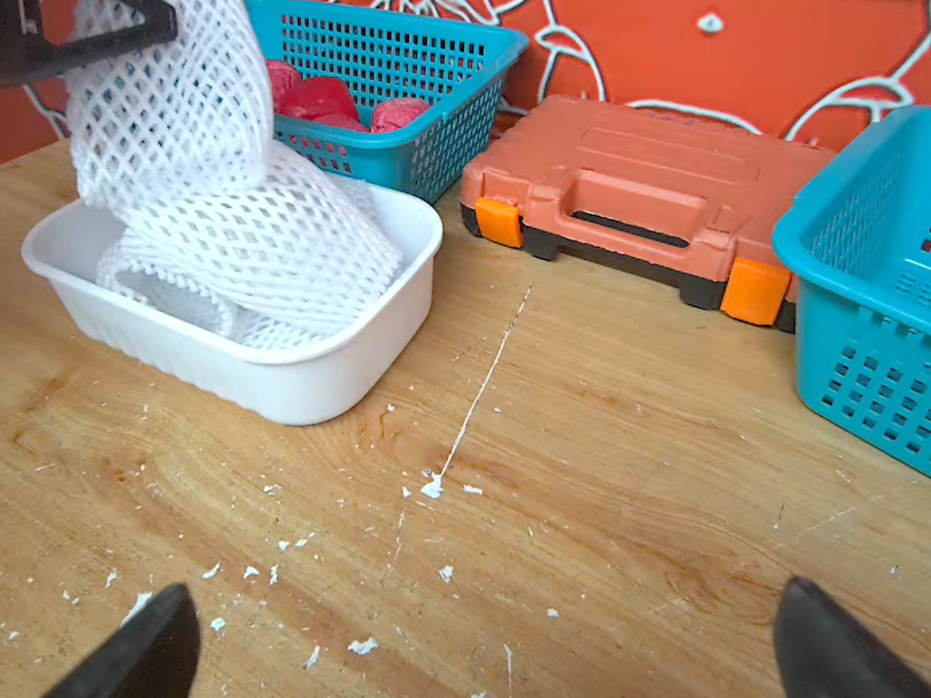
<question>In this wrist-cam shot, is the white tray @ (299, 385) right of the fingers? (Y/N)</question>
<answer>N</answer>
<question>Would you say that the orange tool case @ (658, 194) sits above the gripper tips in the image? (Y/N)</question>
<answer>Y.</answer>
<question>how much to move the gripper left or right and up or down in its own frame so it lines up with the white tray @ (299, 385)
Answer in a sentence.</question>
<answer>The gripper should go 0.102 m left and 0.099 m down.</answer>
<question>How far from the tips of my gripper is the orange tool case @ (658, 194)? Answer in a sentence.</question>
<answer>It measures 0.377 m.</answer>
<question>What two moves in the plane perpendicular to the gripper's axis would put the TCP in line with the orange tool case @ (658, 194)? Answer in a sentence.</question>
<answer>Go 0.120 m right and 0.057 m down.</answer>
